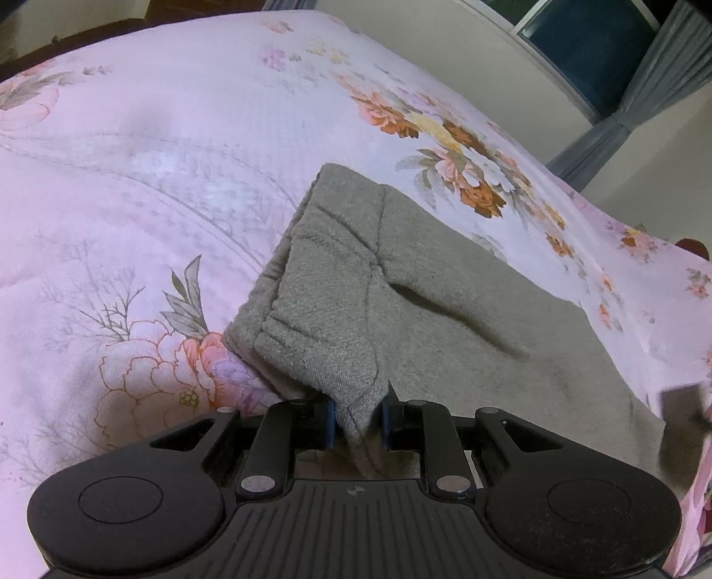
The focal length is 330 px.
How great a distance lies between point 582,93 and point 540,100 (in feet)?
1.093

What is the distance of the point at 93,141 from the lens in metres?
0.143

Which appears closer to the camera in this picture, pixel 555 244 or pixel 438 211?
pixel 438 211

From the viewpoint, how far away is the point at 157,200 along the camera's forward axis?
155 millimetres

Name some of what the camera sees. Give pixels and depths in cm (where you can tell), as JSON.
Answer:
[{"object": "grey curtain", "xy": [645, 89]}, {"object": "dark window", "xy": [579, 45]}, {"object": "pink floral bedspread", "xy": [156, 178], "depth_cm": 16.0}]

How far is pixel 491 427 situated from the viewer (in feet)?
0.280

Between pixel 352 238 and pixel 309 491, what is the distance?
131mm

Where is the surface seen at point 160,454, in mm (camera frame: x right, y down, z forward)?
(-46, 34, 63)

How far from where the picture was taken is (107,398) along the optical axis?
0.337 ft

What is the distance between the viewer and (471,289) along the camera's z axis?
198mm

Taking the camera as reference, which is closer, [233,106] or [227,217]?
[227,217]

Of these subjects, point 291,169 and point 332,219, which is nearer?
point 332,219

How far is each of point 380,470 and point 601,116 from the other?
238.4 centimetres

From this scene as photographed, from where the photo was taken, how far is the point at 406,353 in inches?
6.34

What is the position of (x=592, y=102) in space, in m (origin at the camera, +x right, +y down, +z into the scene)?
(1.462, -1.288, 1.375)

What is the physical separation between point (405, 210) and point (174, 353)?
6.18 inches

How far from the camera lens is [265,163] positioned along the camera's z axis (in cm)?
21.7

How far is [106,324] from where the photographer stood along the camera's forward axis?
0.376ft
